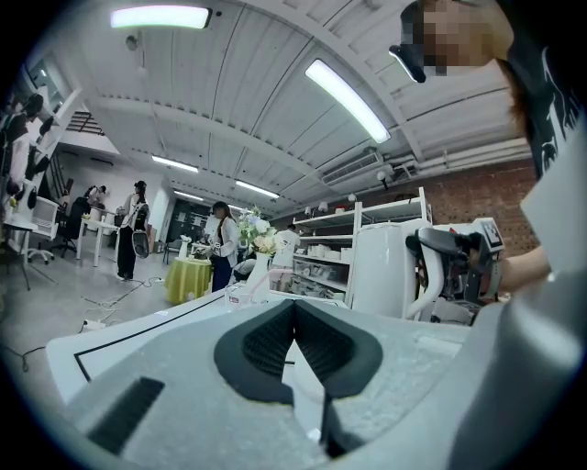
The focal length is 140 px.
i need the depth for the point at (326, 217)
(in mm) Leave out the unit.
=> 2905
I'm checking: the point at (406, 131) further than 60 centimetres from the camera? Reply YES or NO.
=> YES
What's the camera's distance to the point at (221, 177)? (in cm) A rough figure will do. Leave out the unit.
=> 381
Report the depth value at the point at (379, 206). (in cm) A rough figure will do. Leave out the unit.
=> 197
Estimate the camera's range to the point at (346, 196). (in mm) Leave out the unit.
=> 3583
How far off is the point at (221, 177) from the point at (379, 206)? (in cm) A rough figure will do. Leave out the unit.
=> 421
